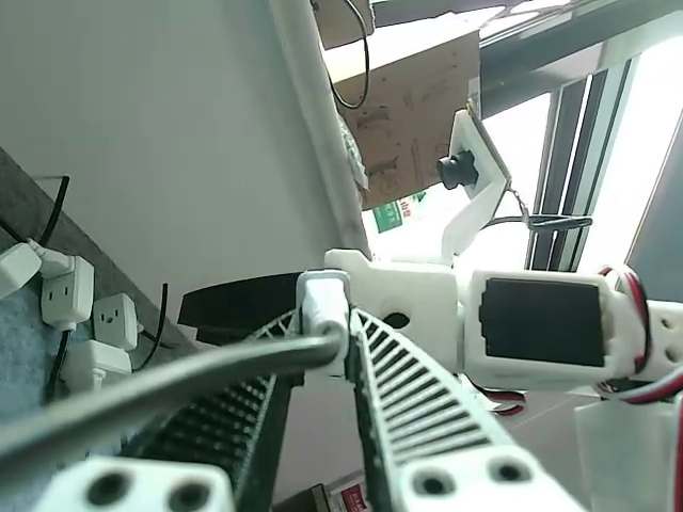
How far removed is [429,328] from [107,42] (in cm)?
32.3

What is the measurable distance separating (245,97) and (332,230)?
22.1 centimetres

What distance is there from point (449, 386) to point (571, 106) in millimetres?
1076

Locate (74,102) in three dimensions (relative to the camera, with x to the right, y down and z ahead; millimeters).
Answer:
(-214, -124, 387)

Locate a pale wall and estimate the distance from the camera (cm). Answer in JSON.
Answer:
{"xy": [161, 140], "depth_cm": 43.8}

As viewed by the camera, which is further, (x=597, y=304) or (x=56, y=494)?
(x=597, y=304)

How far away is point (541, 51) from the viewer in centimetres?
76.5

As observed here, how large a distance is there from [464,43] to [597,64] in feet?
1.470

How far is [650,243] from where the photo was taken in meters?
1.357

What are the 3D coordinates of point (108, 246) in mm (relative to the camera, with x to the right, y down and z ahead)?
(-242, -11, 503)

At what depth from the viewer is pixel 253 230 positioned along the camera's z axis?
56.2 cm

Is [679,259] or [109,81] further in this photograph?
[679,259]

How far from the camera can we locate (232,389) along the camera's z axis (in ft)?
0.330

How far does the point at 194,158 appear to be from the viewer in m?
0.463

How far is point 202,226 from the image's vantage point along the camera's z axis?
1.737 feet

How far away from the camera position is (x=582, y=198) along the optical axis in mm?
1243

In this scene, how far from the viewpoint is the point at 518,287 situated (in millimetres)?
224

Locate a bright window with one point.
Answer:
(651, 160)

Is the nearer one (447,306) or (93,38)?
(447,306)
